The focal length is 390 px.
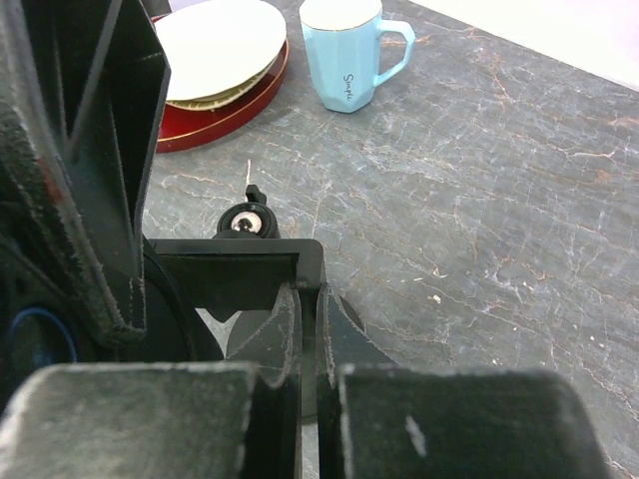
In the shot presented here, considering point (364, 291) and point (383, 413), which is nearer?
point (383, 413)

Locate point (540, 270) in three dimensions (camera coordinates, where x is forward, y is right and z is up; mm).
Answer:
(330, 190, -26)

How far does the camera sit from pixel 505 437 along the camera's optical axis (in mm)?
31

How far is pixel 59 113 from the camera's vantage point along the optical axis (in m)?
0.06

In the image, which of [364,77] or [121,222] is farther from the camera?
[364,77]

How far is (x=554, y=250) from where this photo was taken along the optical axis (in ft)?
1.11

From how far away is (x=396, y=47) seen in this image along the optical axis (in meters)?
0.53

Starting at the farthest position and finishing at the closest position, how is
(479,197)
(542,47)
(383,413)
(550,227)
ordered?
(542,47) → (479,197) → (550,227) → (383,413)

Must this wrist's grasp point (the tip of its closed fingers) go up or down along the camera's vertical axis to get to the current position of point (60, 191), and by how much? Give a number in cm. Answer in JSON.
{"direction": "up", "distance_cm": 2.8}

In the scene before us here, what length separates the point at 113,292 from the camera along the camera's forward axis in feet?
0.23

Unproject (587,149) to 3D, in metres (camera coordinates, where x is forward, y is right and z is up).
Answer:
(0.394, 0.276, 0.093)

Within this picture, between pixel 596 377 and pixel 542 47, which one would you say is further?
pixel 542 47

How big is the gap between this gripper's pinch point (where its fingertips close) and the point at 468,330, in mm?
209

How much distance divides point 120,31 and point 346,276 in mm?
278

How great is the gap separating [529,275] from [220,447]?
0.35 m

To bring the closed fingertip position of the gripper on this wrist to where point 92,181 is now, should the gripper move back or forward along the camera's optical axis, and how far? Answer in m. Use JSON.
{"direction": "back", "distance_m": 0.077}

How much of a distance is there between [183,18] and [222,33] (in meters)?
0.06

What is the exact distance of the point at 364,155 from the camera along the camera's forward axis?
0.43 meters

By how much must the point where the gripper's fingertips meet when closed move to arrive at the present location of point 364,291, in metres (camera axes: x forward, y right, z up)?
(0.190, 0.043, -0.024)

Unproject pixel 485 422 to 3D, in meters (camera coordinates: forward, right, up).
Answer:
(0.032, 0.014, -0.015)

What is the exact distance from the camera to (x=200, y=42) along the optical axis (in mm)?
521

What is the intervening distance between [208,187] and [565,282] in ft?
1.17

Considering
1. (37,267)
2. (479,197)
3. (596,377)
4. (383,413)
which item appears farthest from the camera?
(479,197)

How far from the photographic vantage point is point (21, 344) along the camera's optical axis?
0.06 metres

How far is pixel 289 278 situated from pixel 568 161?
366mm

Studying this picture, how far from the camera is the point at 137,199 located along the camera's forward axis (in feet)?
0.30

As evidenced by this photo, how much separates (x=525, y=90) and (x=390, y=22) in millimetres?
190
